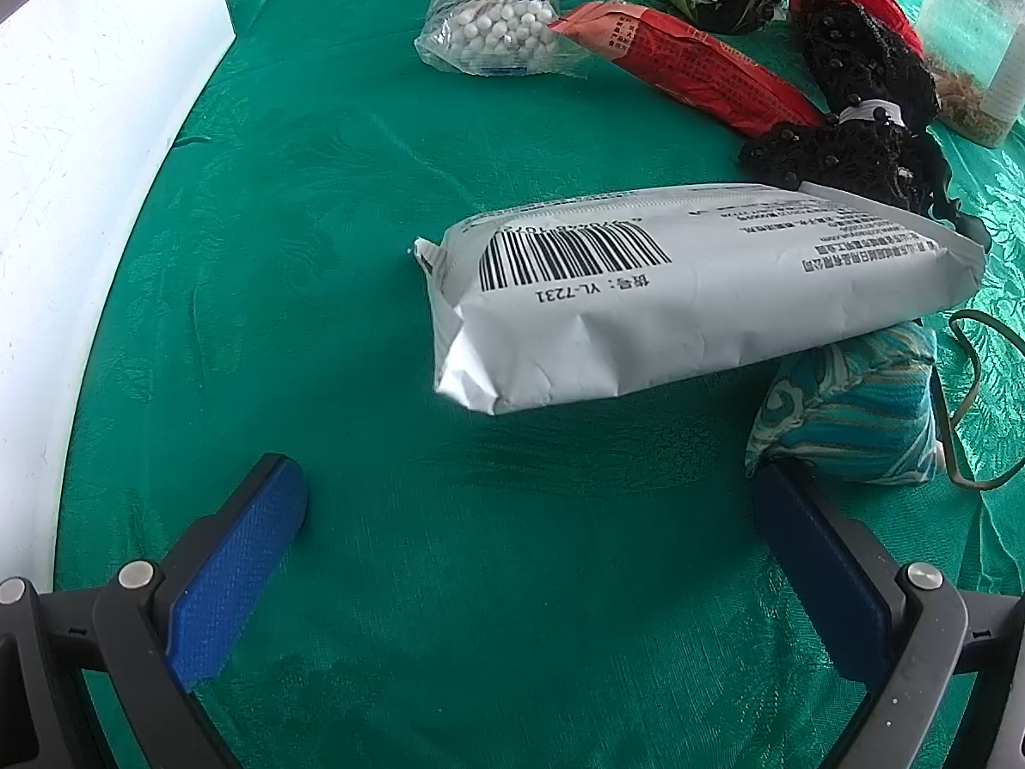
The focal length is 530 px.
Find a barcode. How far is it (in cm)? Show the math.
Position in the image: (527, 255)
Edge pixels: (480, 261), (651, 237)
Apparent size = √((651 − 480)² + (261 − 237)²) = 173 px
Real size ≈ 3.1 cm
Depth = focal length × real size / apparent size = 530 × 3.1 / 173 = 9.5 cm
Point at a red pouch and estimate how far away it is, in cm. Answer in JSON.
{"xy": [665, 52], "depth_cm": 18.4}
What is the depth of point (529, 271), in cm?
8.9
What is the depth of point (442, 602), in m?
0.101
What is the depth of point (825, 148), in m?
0.158
